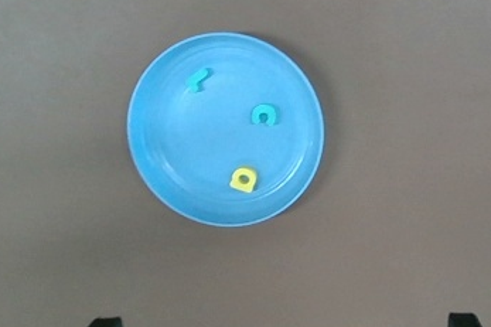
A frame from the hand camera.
(1) narrower than 50cm, the blue plate?
Solution: yes
